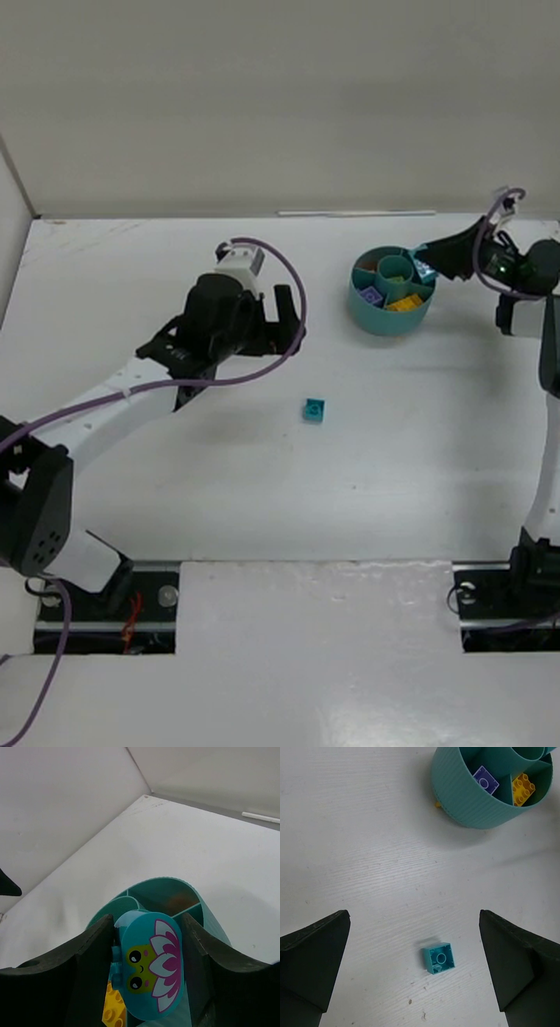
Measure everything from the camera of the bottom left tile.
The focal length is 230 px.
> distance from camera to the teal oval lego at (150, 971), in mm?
129 mm
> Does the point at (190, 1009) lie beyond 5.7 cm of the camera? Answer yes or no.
yes
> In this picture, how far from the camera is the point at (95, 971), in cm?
9.9 cm
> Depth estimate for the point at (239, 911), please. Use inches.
10.4 in
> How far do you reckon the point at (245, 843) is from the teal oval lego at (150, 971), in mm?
283 mm
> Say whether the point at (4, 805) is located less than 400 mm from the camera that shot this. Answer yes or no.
no
